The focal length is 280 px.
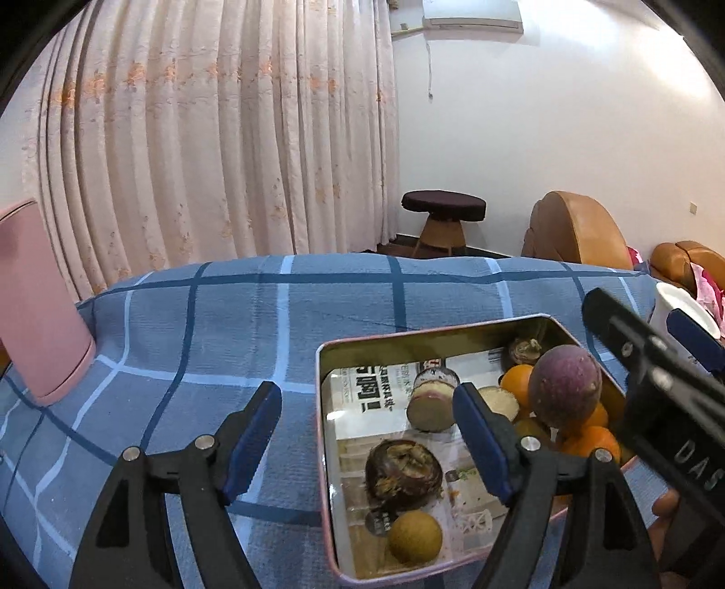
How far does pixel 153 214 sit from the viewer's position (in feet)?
2.320

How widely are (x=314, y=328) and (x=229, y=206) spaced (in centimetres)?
105.8

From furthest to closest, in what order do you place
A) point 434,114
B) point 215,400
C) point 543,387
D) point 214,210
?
1. point 434,114
2. point 214,210
3. point 215,400
4. point 543,387

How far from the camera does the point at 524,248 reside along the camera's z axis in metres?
1.827

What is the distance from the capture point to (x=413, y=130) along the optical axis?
78.73 inches

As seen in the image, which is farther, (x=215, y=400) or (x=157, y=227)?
(x=157, y=227)

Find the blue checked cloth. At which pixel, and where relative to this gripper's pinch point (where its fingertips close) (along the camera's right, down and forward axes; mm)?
(227,326), offset (-131, -21, 112)

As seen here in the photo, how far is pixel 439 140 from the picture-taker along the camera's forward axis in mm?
1966

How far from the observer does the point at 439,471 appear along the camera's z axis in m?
0.131

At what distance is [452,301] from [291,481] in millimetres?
197

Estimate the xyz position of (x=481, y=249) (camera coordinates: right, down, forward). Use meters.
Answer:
(1.042, -0.564, 2.312)

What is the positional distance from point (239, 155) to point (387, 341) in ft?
3.792

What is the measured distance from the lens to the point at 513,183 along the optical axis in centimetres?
188.3

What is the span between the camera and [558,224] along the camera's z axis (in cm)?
105.6

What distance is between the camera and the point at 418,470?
0.127 metres

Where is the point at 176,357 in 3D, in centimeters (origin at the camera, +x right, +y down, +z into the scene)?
(-18.7, 4.5, 22.8)

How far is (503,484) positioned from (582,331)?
25.8 centimetres

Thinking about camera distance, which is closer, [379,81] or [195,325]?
[195,325]
